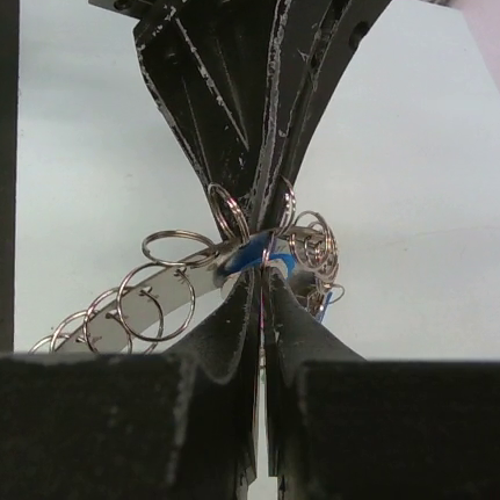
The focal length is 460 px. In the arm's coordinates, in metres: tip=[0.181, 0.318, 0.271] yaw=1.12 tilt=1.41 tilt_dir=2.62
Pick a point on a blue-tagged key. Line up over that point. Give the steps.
Blue-tagged key: pixel (258, 253)
Going straight down, the gripper lands at: (145, 393)
Offset right in the picture ~ 0.002 m
Offset up in the picture ~ 0.012 m
Picture right, in the arm's axes = (cos(yaw), sin(yaw)) = (cos(1.12), sin(1.12)) = (0.436, 0.900)
Picture up, in the arm's axes = (-sin(yaw), cos(yaw)) = (-0.900, 0.436)
Move = offset right * picture right + offset up * picture up = 0.002 * (0.436, 0.900) + 0.012 * (-0.900, 0.436) = (-0.010, 0.007) m
New position = tip + move = (0.181, 0.318) + (-0.010, 0.007) = (0.171, 0.325) m
Length of the move = sqrt((-0.010)**2 + 0.007**2) = 0.012 m
Lined up already (within 0.02 m)? 0.012 < 0.02, so yes
